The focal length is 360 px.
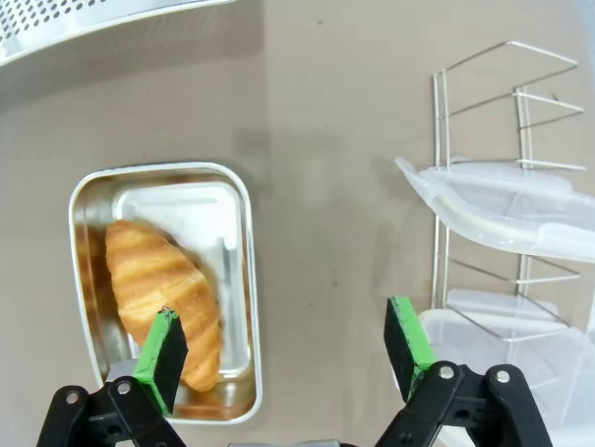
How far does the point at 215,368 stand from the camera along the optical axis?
263mm

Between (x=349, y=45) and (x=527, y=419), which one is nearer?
(x=527, y=419)

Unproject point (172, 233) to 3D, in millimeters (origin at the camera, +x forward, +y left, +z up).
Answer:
(271, 99, -8)

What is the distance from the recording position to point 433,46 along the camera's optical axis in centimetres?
27.2

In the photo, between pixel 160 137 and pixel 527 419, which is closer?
pixel 527 419

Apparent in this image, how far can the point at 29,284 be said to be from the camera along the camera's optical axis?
0.27 metres

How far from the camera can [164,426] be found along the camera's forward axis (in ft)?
0.24

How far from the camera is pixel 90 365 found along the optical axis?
0.900 feet

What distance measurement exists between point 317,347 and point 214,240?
0.394ft

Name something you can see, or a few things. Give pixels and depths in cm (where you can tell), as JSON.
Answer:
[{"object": "golden-brown roll", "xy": [160, 287], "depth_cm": 23.7}, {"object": "wire rack", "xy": [490, 139]}]

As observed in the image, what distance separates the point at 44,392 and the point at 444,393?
14.96 inches

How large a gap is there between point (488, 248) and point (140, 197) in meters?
0.30

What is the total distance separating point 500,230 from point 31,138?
1.192 ft

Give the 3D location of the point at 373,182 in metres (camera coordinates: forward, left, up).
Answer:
(0.277, -0.060, 0.032)

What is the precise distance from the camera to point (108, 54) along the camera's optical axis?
0.26m

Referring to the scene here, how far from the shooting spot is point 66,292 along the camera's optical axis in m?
0.27

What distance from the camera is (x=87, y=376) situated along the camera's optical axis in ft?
0.90
